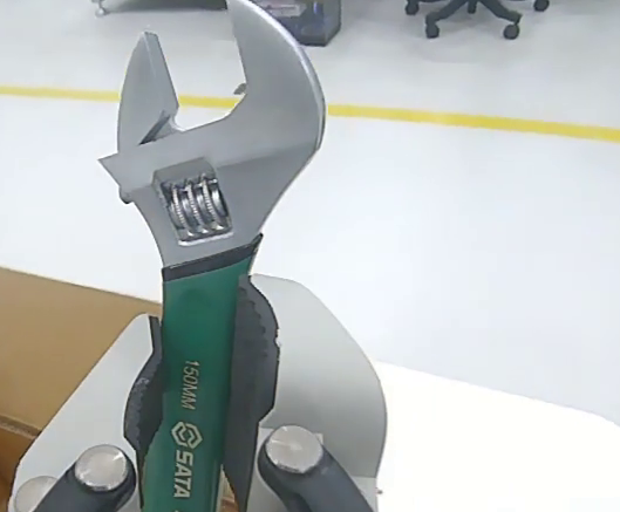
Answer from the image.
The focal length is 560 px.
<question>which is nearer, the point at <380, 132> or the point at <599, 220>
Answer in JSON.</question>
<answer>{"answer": "point at <599, 220>"}</answer>
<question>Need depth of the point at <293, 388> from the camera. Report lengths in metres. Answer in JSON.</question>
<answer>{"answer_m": 0.10}</answer>
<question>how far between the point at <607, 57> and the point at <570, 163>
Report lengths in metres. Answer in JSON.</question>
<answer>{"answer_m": 0.86}</answer>
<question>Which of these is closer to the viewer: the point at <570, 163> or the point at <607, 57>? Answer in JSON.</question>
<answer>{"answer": "point at <570, 163>"}</answer>
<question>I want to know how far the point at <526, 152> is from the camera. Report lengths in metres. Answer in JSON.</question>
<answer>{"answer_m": 2.09}</answer>
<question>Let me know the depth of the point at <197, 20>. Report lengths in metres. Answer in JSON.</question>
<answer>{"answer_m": 3.40}</answer>
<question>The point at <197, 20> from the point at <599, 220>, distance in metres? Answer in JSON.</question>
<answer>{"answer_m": 2.56}</answer>
